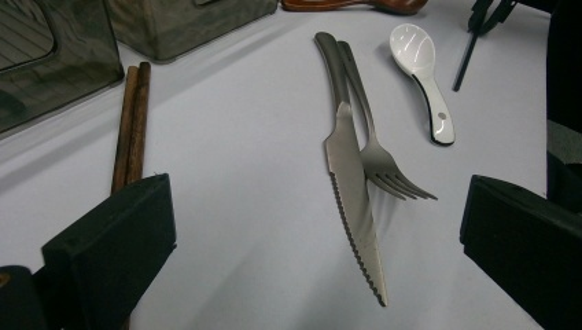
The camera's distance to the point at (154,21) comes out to 7 in.
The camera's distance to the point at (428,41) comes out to 10 in.
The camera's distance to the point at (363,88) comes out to 9 in.
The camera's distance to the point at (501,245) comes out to 3 in.
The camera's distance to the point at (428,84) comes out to 9 in.
